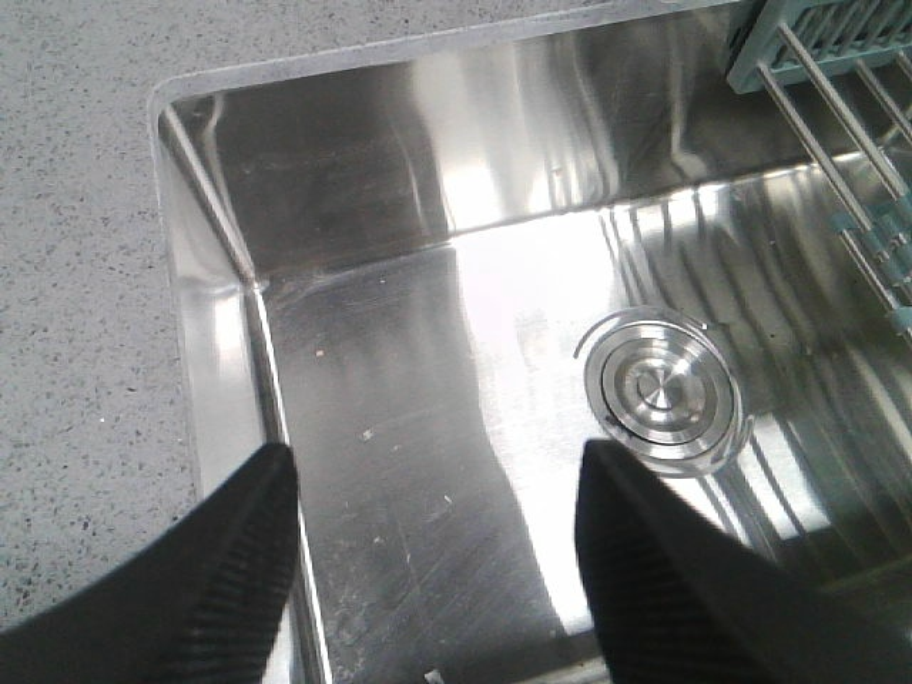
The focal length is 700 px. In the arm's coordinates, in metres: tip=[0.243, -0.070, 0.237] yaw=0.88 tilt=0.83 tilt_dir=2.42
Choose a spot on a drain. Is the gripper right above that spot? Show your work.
Drain: pixel (663, 392)
Going straight down, the gripper lands at: (405, 614)
Offset right in the image ≈ 0.188 m
Offset up in the image ≈ 0.153 m
Image right, in the arm's axes = (cos(yaw), sin(yaw)) = (cos(0.88), sin(0.88)) = (0.637, 0.771)
Image up, in the arm's axes = (-sin(yaw), cos(yaw)) = (-0.771, 0.637)
Move = offset right · image right + offset up · image up = 0.188 · (0.637, 0.771) + 0.153 · (-0.771, 0.637) = (0.002, 0.242) m
Target = tip + move = (0.243, -0.070) + (0.002, 0.242) = (0.245, 0.172) m
Distance to move = √(0.002² + 0.242²) = 0.242 m
Lined up (within 0.02 m)? 0.242 ≥ 0.02, so no
